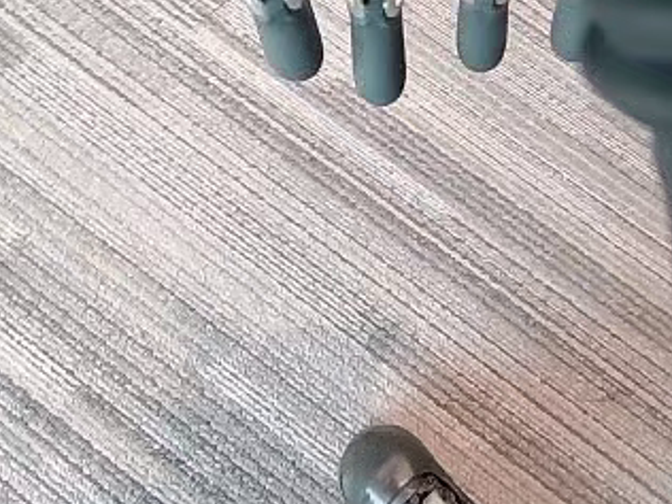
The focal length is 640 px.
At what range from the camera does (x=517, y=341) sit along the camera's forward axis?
1.418 ft

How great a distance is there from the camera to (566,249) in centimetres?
45.0

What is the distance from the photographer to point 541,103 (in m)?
0.485

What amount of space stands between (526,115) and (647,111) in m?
0.446

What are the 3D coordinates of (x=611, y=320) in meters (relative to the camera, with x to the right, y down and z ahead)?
(0.194, 0.048, 0.437)

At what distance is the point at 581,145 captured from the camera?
475 mm

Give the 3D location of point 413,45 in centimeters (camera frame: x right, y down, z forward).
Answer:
(6.2, -16.6, 49.8)

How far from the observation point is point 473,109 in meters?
0.482

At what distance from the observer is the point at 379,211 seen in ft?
1.503

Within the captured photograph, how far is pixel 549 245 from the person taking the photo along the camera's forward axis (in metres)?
0.451

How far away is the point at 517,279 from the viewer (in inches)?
17.47

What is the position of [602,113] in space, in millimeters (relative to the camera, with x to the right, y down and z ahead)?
(214, -110, 484)

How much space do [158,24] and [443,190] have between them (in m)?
0.252

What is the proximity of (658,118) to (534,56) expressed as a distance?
48.1 centimetres

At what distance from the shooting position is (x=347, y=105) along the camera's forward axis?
0.482 metres
